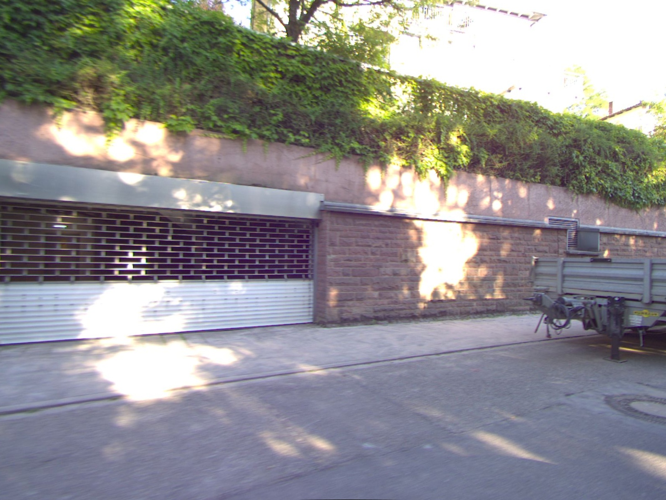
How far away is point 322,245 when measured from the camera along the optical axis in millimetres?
8236

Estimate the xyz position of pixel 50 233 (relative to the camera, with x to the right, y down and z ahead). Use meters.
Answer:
(-8.68, -0.47, 13.01)

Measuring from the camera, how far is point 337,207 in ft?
27.2

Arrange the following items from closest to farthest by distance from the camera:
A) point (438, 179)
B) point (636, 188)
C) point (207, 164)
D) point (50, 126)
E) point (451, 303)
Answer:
1. point (50, 126)
2. point (207, 164)
3. point (451, 303)
4. point (438, 179)
5. point (636, 188)

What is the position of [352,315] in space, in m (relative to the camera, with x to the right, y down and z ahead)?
(0.42, 1.30, 8.46)

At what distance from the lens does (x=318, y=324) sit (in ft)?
27.2

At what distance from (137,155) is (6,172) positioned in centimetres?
183

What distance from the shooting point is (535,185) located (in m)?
12.0

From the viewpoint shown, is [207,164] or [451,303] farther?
[451,303]

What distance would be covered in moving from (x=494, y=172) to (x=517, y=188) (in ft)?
2.66

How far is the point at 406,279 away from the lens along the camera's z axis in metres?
9.14

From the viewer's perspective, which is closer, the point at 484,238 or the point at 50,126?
the point at 50,126

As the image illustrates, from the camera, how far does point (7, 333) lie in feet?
20.7

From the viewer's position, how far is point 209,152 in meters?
7.78

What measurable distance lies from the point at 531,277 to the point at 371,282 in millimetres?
3106

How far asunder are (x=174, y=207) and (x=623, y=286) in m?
7.36

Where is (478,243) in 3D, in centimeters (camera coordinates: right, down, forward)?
(365, -14, 1011)

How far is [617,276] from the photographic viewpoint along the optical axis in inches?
243

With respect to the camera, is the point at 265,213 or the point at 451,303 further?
the point at 451,303

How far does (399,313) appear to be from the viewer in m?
9.02

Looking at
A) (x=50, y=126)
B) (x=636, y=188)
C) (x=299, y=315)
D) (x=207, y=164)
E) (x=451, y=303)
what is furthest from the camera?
(x=636, y=188)

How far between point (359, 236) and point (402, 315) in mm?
1992

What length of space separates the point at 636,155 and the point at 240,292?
1443cm
